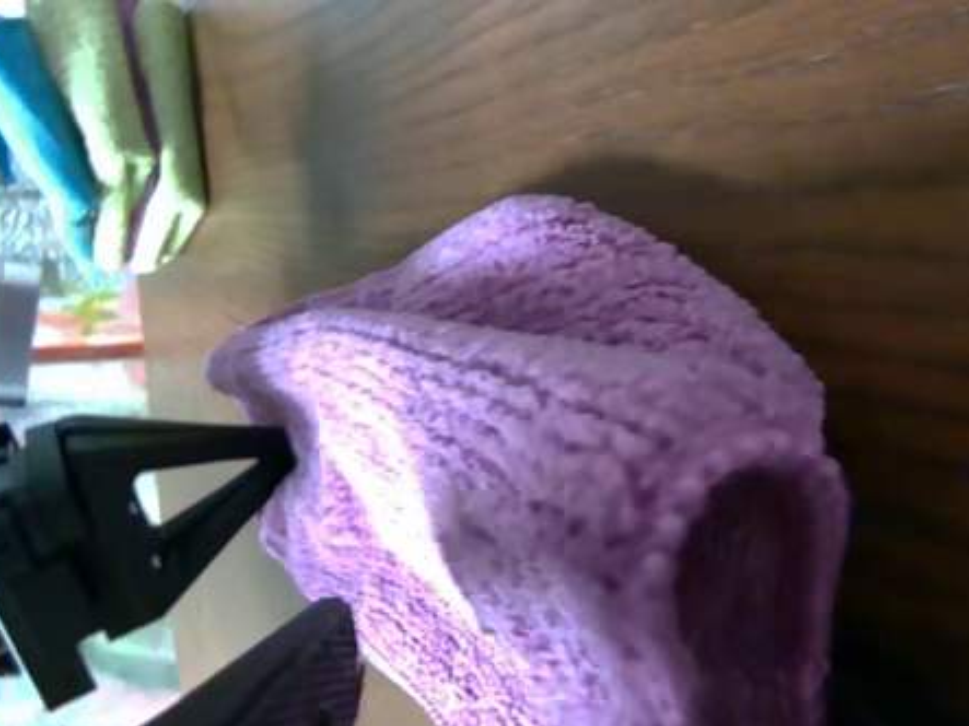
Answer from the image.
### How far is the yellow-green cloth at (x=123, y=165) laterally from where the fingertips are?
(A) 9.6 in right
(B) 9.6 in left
B

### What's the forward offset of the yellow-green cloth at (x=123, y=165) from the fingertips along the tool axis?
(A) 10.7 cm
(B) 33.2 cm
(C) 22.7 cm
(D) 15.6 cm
B

